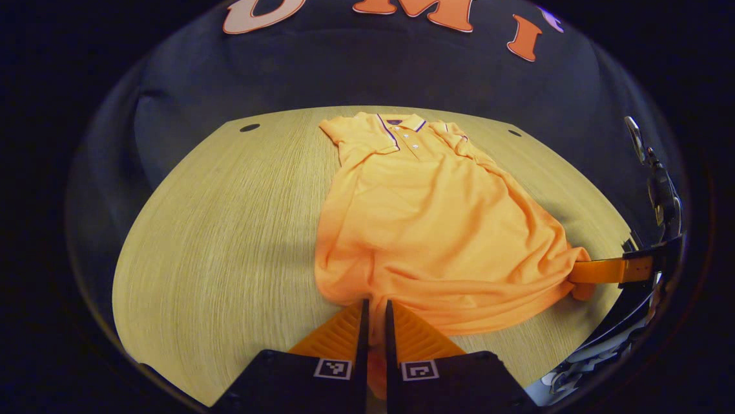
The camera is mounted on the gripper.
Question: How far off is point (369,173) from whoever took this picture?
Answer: Close to 10.9 inches.

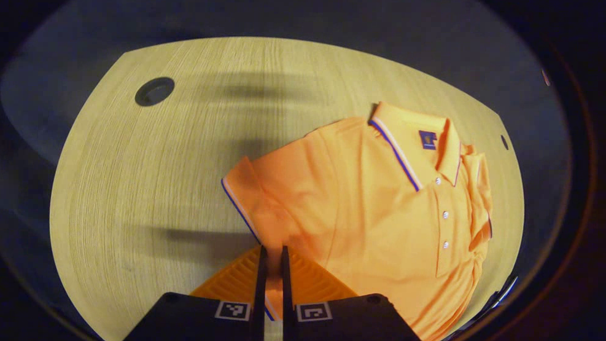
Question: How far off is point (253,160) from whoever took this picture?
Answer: Close to 6.8 inches.

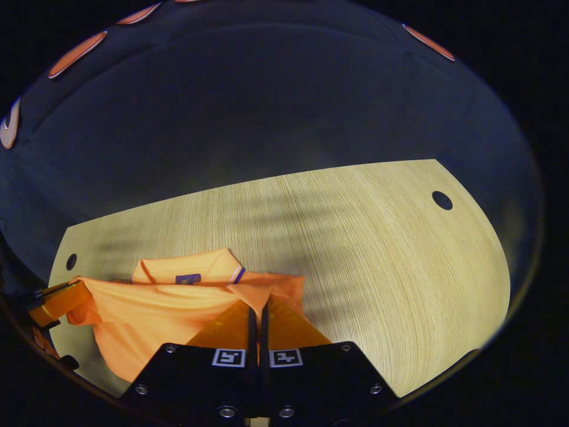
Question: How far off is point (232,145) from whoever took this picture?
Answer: Close to 10.1 inches.

